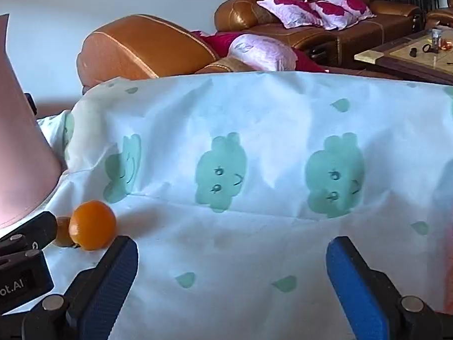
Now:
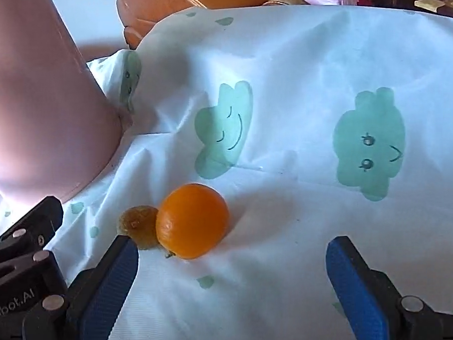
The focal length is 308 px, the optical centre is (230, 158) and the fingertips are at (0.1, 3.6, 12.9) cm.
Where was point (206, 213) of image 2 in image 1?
[100, 220]
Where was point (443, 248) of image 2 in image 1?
[267, 246]
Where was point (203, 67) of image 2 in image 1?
[114, 125]
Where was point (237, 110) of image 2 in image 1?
[132, 155]
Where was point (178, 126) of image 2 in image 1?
[94, 166]
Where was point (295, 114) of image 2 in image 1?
[170, 156]
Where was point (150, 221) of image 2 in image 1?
[67, 226]
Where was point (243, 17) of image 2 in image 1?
[145, 86]
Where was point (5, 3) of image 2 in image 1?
out of view
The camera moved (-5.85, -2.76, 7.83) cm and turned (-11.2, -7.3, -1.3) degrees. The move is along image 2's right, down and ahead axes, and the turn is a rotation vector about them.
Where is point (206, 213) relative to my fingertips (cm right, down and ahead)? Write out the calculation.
Same point in image 1: (100, 220)
Lens distortion: too large to triangulate
Depth by eye ≈ 14.8 cm
Right of the camera = (x - centre x) · depth / focal length = (206 - 230) · 14.8 / 308 = -1.2 cm
Down from the camera = (y - centre y) · depth / focal length = (213 - 158) · 14.8 / 308 = 2.6 cm
Offset = (right, down, depth) - fingertips = (-1.2, 2.6, 14.8) - (0.1, 3.6, 12.9) = (-1.3, -1.0, 1.9) cm
Between the fingers? no
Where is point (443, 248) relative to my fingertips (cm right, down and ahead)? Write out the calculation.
Same point in image 1: (267, 246)
Lens distortion: too large to triangulate
Depth by eye ≈ 12.2 cm
Right of the camera ≈ 10.6 cm
Down from the camera ≈ 4.5 cm
Offset = (right, down, depth) - fingertips = (10.6, 4.5, 12.2) - (0.1, 3.6, 12.9) = (10.5, 0.9, -0.7) cm
Between the fingers? no
